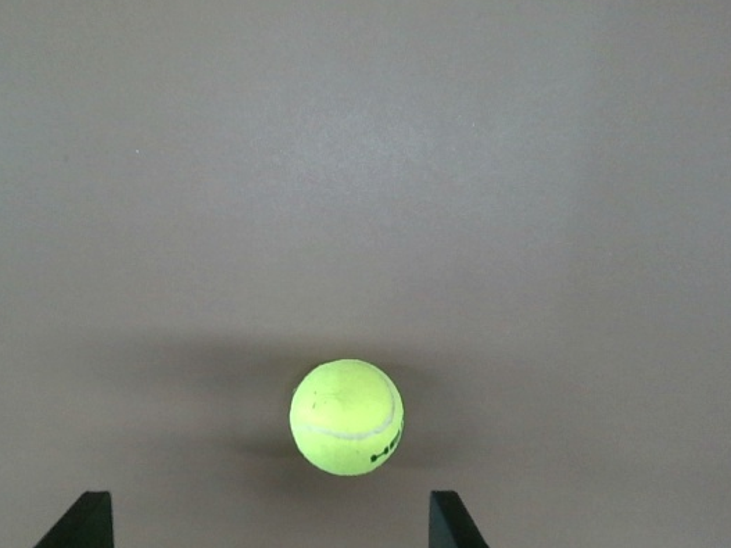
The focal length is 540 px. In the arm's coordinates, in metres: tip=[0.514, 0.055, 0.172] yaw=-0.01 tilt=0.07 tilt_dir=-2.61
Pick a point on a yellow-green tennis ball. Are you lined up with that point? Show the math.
Yellow-green tennis ball: pixel (347, 409)
Spot straight below the gripper: (304, 374)
Offset right in the image ≈ 0.025 m
Offset up in the image ≈ -0.013 m
Image right, in the arm's axes = (cos(yaw), sin(yaw)) = (cos(-0.01), sin(-0.01)) = (1.000, -0.010)
Image up, in the arm's axes = (-sin(yaw), cos(yaw)) = (0.010, 1.000)
Move = offset right × image right + offset up × image up = 0.025 × (1.000, -0.010) + (-0.013) × (0.010, 1.000) = (0.025, -0.013) m
Goal = tip + move = (0.514, 0.055) + (0.025, -0.013) = (0.539, 0.042) m
Length of the move = √(0.025² + (-0.013)²) = 0.028 m
Lined up (within 0.02 m)? 0.028 ≥ 0.02, so no
